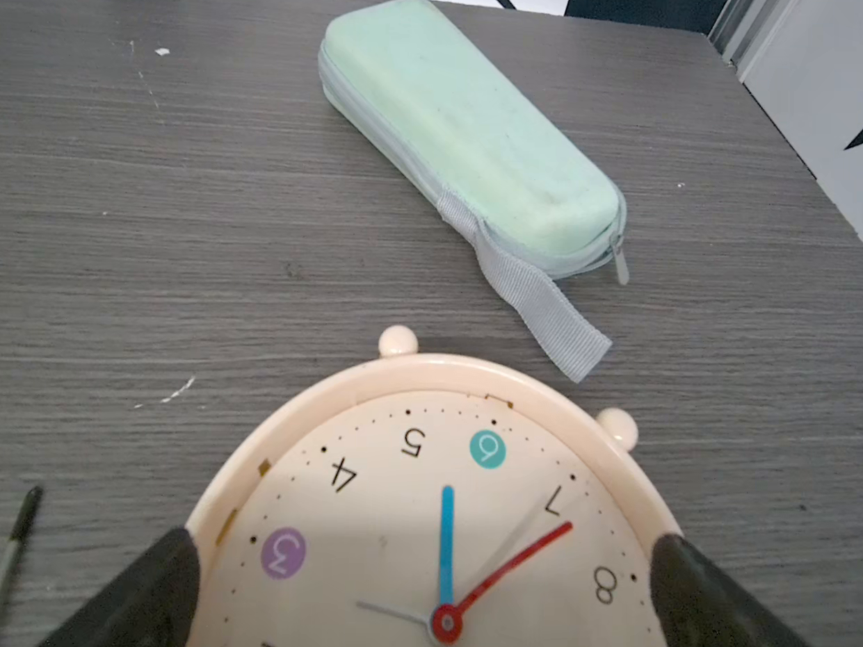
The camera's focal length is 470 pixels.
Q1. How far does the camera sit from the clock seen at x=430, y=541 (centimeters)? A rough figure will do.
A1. about 12 centimeters

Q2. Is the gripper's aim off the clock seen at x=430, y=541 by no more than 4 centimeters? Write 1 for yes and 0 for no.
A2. 1

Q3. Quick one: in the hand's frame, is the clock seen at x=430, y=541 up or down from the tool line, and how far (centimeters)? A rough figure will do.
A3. 2 centimeters down

